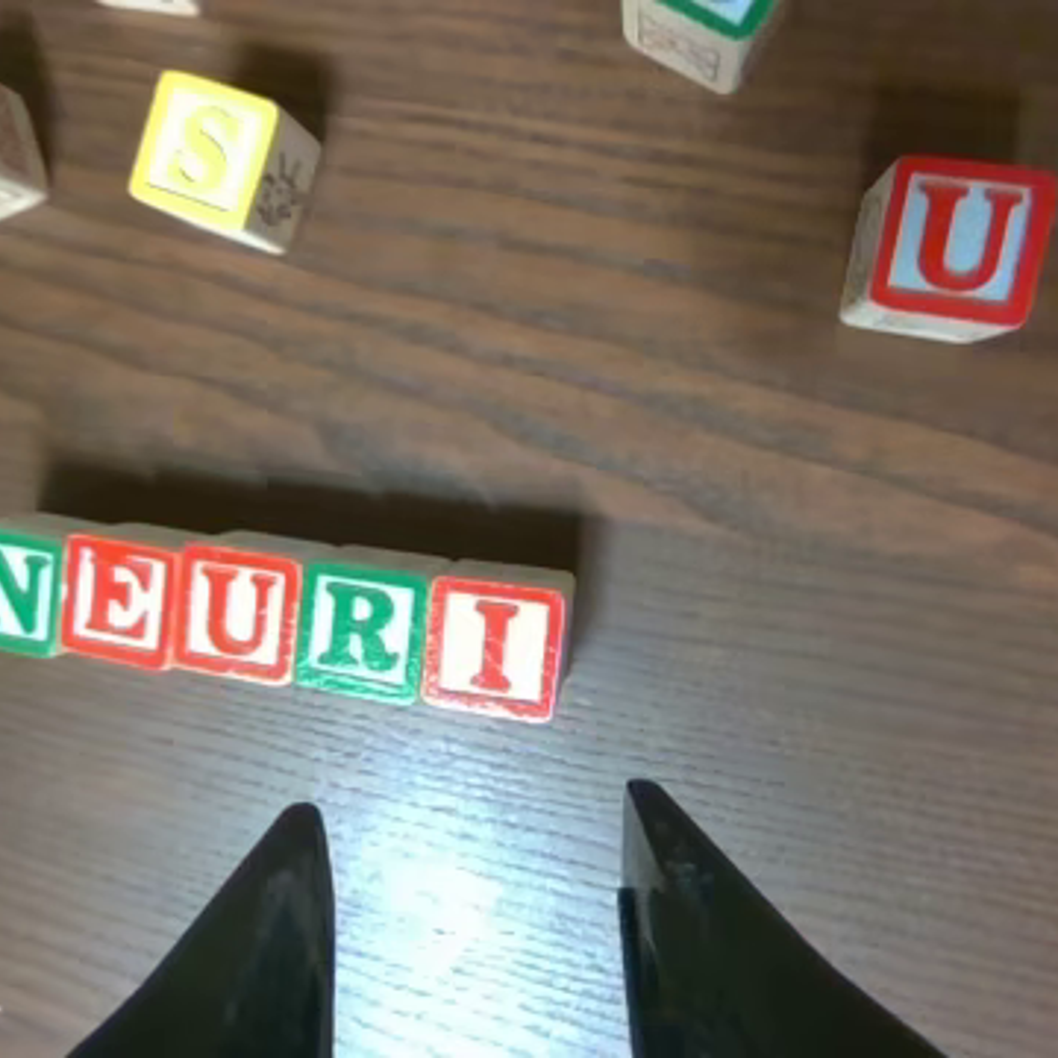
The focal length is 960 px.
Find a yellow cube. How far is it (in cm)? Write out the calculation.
Position in the image: (224, 174)
Endpoints: (144, 131), (310, 191)
Size in the image = √((310 − 144)² + (191 − 131)²) = 177 px
Physical size ≈ 4.1 cm
Depth = focal length × physical size ÷ size in the image = 960 × 4.1 ÷ 177 = 22.2 cm
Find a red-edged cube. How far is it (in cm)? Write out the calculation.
Position in the image: (498, 603)
Endpoints: (488, 711), (504, 568)
Size in the image = √((504 − 488)² + (711 − 568)²) = 144 px
Physical size ≈ 3.2 cm
Depth = focal length × physical size ÷ size in the image = 960 × 3.2 ÷ 144 = 21.3 cm
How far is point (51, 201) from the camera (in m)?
0.257
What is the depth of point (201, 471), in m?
0.254
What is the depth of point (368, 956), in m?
0.257
